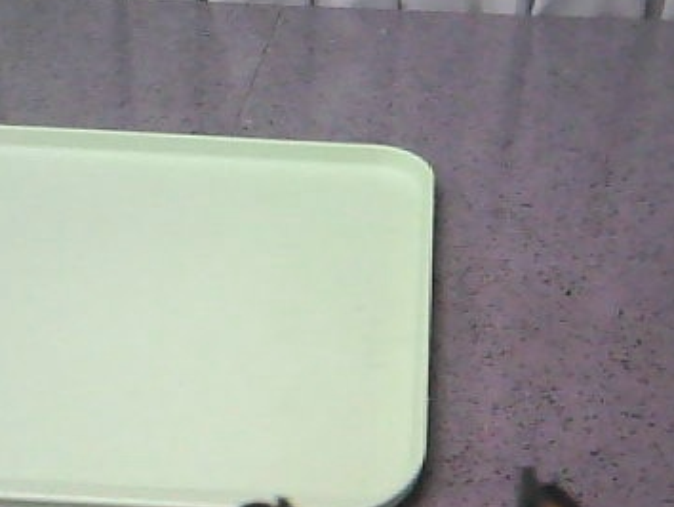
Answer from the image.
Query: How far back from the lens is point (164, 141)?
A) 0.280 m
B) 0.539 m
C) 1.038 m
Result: B
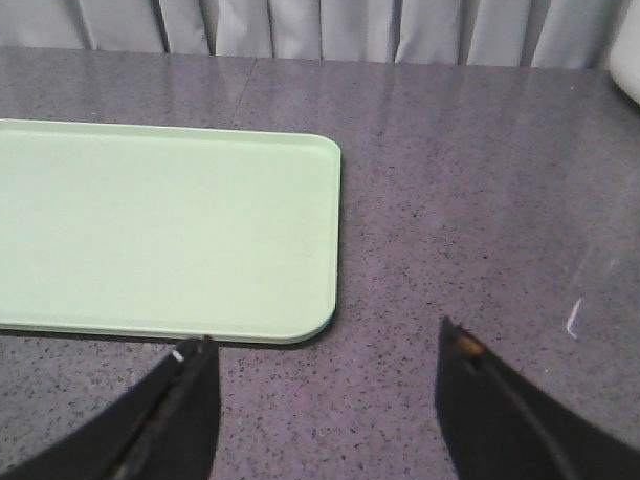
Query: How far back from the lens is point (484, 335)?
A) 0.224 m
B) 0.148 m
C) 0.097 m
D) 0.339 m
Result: D
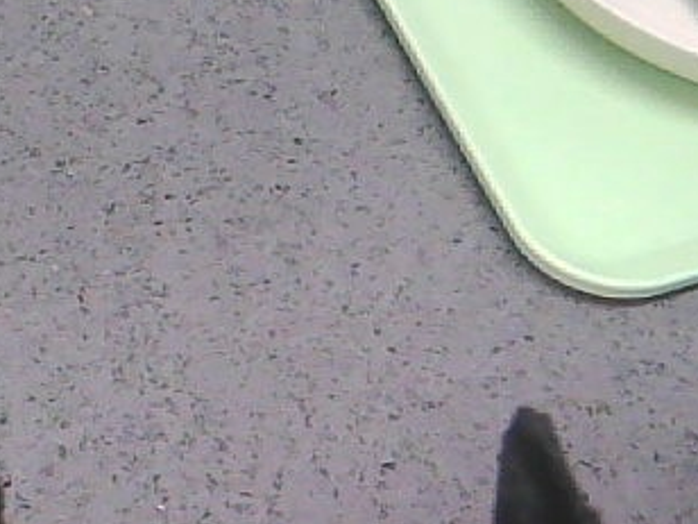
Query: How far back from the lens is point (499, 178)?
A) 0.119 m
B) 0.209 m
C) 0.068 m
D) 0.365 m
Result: D
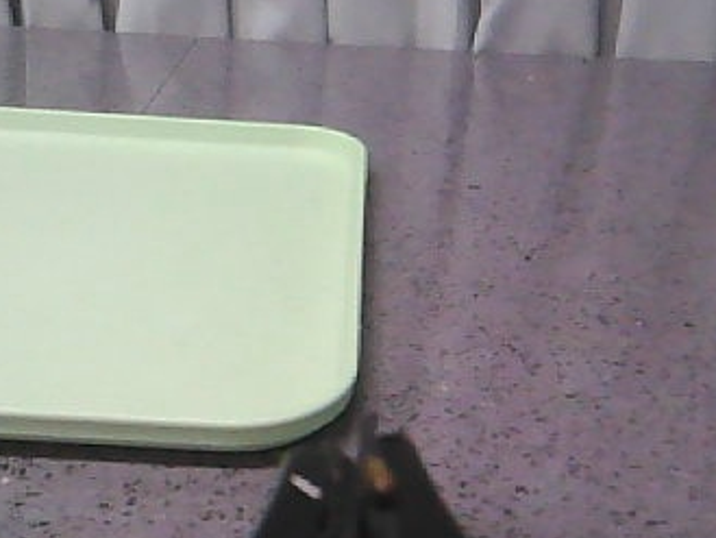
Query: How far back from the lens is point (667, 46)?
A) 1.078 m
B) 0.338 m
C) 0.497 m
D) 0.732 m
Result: D
